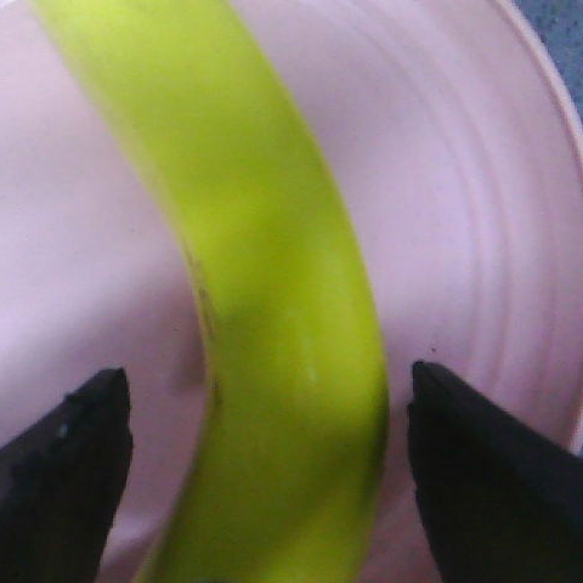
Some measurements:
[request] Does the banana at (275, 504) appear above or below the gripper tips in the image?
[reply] Below.
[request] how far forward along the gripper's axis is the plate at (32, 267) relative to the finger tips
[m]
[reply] 0.038
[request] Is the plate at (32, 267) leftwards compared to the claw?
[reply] Yes.
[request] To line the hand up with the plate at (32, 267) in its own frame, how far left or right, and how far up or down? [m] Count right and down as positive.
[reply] -0.056, -0.021
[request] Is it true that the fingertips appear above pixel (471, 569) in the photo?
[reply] Yes.
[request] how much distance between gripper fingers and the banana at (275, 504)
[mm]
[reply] 13
